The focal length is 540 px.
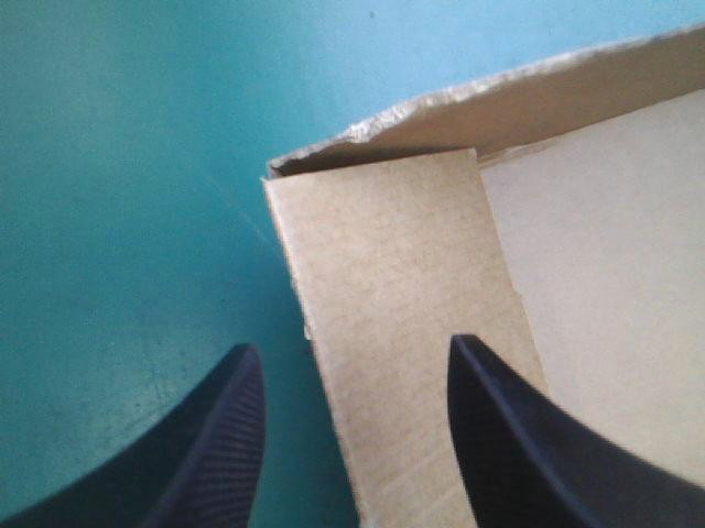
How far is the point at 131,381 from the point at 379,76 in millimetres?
198

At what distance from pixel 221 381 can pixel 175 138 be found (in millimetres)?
209

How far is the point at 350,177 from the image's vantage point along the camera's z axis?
173mm

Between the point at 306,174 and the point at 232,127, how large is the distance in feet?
0.42

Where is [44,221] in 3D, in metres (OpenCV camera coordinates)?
(-0.157, -0.008, 0.285)

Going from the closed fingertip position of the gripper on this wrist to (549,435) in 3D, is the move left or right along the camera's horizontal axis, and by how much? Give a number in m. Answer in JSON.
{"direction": "right", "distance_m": 0.027}

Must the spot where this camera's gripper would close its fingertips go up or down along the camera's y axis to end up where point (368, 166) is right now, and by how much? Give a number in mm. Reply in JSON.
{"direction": "up", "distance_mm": 55}

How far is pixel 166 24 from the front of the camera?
0.927ft

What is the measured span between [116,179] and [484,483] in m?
0.25

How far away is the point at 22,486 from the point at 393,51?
29.0 centimetres

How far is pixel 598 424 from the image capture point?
25.2 cm

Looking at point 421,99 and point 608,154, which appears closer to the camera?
point 421,99

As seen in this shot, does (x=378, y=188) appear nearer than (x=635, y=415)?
Yes

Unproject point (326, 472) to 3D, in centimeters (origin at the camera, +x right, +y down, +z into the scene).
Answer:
(-1.0, 11.4, 26.5)

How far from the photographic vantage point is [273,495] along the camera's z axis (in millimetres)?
267

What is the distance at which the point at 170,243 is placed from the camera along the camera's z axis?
27.8 centimetres

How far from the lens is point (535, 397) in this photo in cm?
8.9

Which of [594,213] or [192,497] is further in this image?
[594,213]

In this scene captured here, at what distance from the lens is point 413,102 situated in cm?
15.6

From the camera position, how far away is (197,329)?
27.5cm

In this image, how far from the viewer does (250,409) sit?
0.10m

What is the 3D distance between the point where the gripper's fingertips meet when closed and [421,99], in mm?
82

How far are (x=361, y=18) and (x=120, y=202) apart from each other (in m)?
0.15

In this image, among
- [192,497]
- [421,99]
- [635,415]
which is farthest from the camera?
[635,415]

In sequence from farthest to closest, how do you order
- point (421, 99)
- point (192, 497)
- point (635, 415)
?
point (635, 415)
point (421, 99)
point (192, 497)

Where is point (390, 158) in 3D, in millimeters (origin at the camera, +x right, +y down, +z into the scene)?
(15, -28, 194)

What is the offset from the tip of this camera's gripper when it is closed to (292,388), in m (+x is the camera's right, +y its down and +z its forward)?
(-0.029, 0.044, 0.149)
